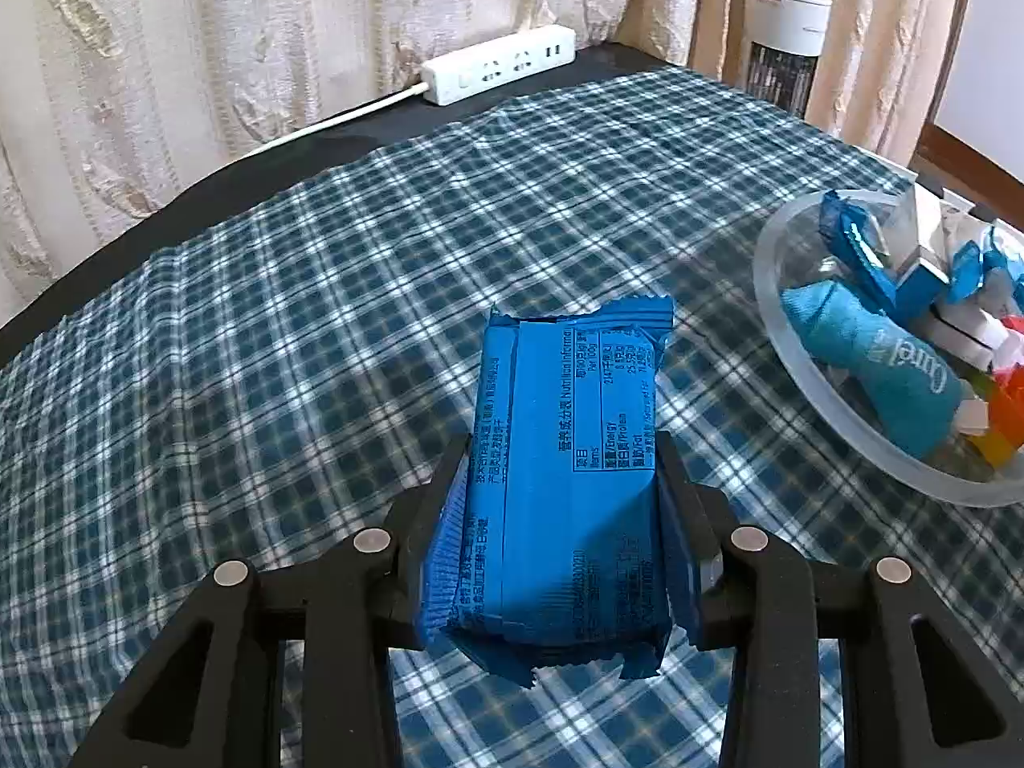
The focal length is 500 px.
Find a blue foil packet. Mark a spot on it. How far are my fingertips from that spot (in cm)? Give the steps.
Where the fingertips would meet: pixel (564, 445), depth: about 13.1 cm
Blue foil packet: pixel (563, 561), depth: about 9.4 cm
Ahead = object depth - fingertip depth = 9.4 - 13.1 = -3.7 cm
Right of the fingertips: about 0.0 cm
Down from the fingertips: about 1.6 cm
Total distance = sqrt(ahead^2 + right^2 + down^2) = sqrt((-3.7)^2 + 0.0^2 + 1.6^2) = 4.0 cm
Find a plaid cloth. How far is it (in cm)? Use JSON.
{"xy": [282, 369], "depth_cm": 24.0}
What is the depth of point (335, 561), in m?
0.07
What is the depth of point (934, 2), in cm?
78.5
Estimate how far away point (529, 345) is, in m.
0.12
